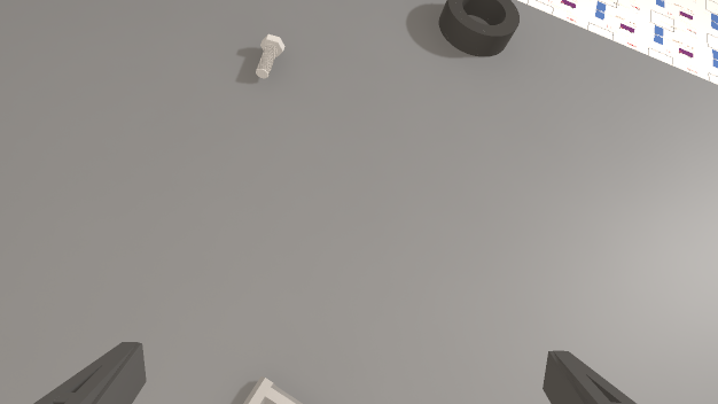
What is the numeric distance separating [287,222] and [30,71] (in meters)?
0.17

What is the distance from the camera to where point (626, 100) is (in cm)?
35.3

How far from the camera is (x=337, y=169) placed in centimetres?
27.6

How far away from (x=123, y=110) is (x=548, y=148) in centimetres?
25.6

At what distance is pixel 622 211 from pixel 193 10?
29.7cm

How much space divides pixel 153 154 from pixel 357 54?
0.14 m

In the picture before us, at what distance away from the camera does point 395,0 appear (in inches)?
14.01

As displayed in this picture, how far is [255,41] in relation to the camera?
310mm

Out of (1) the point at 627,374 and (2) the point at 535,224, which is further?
(2) the point at 535,224

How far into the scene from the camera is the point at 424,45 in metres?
0.34

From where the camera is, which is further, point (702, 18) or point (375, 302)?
point (702, 18)

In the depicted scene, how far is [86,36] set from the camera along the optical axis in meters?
0.29

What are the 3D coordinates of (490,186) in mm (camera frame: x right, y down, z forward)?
(78, -9, 292)

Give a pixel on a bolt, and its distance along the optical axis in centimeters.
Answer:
(268, 54), 29.4 centimeters

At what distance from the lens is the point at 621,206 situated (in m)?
0.30

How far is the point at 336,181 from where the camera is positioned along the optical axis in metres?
0.27

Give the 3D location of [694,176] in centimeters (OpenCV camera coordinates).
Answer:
(22.5, -1.7, 33.0)

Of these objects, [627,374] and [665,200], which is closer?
[627,374]
